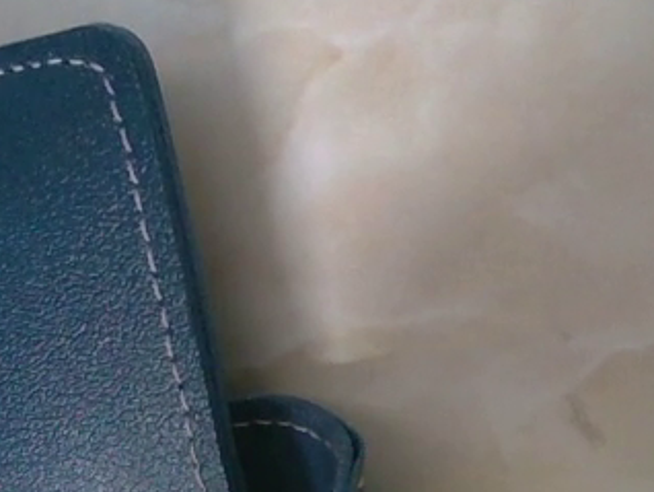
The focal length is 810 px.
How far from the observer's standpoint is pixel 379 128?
8.3 centimetres

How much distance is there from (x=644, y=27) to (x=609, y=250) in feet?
0.066

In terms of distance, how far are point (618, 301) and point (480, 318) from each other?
1.4 centimetres

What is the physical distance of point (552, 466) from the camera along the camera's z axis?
0.268 feet

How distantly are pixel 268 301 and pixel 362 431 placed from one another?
0.71 inches

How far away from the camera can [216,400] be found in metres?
0.091

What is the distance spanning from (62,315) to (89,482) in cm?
2.1

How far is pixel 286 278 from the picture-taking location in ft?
0.297

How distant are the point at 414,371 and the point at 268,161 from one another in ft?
0.091

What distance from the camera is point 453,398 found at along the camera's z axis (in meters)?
0.085

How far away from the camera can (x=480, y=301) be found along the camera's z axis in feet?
0.268

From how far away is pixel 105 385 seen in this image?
9.5cm

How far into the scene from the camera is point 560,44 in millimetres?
74

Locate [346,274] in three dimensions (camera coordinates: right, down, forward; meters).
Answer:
(0.002, 0.003, 0.087)

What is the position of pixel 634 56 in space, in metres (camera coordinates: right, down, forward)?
(0.027, -0.017, 0.071)

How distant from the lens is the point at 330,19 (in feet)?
0.271

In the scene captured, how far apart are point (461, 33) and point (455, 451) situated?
43 millimetres

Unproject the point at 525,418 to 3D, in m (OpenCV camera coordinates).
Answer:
(0.020, 0.018, 0.082)
